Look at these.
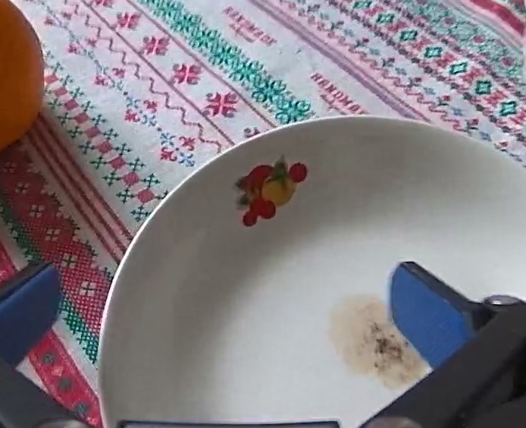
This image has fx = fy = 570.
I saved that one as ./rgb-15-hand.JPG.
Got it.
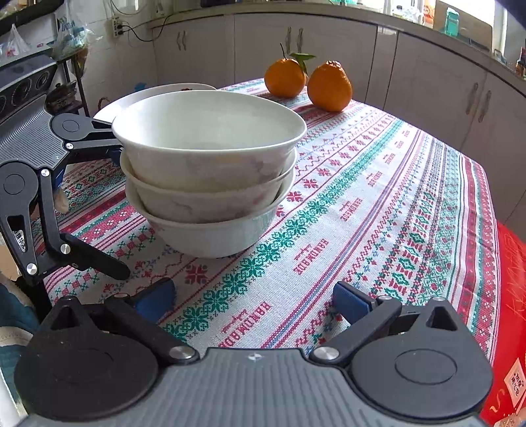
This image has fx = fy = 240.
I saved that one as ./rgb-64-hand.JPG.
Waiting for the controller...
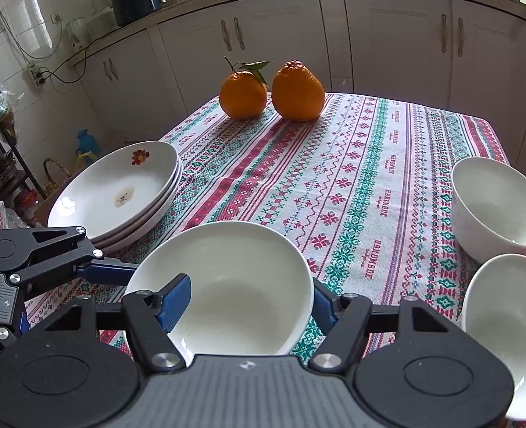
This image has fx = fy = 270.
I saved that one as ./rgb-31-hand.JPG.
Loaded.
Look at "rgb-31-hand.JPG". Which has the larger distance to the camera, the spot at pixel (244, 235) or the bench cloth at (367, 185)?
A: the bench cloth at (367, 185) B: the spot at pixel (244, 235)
A
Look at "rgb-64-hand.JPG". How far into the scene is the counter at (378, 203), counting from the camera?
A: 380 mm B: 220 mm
B
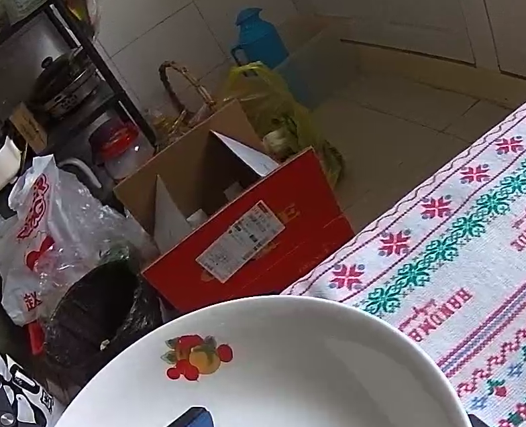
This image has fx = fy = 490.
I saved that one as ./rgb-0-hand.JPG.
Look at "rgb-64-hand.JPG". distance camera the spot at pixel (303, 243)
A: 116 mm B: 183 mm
B
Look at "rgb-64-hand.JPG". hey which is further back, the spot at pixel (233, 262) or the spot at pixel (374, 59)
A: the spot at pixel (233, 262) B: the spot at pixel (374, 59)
B
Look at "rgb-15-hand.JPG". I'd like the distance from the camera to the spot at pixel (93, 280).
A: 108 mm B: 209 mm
B
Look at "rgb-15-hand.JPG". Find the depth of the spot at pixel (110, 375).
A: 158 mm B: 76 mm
A
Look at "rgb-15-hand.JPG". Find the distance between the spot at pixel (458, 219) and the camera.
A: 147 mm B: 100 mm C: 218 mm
C
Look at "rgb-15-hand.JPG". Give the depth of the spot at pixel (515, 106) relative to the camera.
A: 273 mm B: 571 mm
A
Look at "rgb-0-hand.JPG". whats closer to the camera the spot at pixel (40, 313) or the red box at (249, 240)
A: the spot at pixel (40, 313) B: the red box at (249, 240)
B
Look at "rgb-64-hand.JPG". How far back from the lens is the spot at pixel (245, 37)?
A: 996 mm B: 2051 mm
A
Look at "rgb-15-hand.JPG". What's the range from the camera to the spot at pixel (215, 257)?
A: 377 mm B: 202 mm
B
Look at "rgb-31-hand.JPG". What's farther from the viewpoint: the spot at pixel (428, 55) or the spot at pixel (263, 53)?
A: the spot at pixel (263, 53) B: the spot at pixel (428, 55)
A
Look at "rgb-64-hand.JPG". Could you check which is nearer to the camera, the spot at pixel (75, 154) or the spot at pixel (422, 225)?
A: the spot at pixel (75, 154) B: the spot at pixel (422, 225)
A
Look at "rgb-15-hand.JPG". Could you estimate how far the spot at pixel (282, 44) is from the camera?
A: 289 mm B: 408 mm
A
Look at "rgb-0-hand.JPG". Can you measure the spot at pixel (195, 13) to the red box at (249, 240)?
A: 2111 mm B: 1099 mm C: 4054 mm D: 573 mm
B
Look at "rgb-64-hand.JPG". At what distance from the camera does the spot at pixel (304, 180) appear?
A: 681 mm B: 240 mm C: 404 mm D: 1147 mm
B
